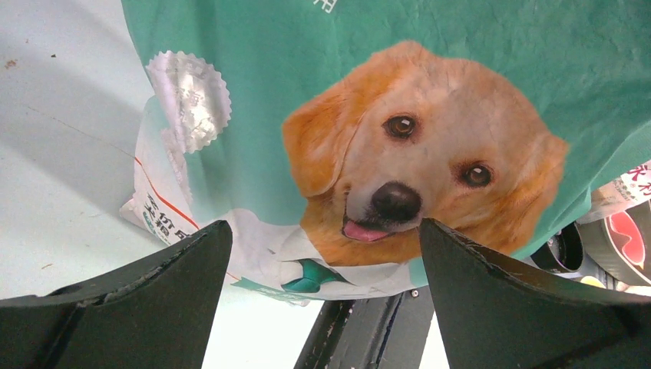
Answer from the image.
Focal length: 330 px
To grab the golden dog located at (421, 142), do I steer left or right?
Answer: right
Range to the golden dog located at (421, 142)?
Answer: 12.7cm
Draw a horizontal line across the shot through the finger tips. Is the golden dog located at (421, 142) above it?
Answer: yes
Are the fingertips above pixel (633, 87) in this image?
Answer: no
